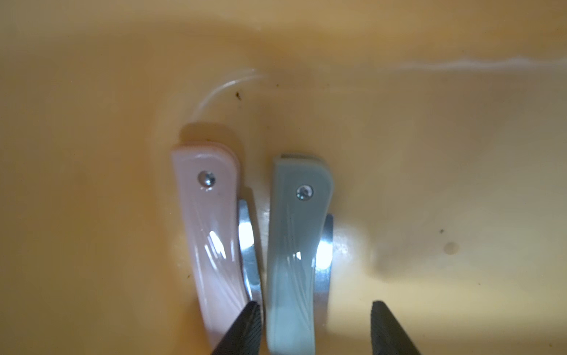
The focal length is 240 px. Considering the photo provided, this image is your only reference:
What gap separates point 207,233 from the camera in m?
0.098

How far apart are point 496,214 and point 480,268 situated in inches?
0.97

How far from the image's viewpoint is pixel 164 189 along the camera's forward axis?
0.097 meters

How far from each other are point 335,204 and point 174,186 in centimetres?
6.1

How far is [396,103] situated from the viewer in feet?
0.263

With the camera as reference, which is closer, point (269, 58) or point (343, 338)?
point (269, 58)

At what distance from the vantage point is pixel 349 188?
3.61 inches

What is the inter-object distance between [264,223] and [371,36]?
0.241 feet

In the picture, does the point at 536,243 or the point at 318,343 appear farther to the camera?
the point at 318,343

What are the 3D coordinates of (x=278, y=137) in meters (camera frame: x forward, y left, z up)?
(0.089, 0.001, 0.014)

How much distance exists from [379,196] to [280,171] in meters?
0.039

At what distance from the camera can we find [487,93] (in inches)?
2.95

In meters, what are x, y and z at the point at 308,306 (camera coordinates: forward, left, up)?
(0.104, -0.011, -0.051)

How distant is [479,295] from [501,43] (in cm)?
9.7

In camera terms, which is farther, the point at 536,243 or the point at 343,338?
the point at 343,338

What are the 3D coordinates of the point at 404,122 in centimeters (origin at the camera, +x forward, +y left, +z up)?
(8.2, -4.3, 1.8)

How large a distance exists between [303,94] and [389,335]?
77 mm

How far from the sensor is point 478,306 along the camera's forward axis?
10.3cm

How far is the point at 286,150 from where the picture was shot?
90 millimetres

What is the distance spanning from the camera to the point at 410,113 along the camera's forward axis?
0.080 m

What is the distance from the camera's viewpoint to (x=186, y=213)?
9.6 centimetres
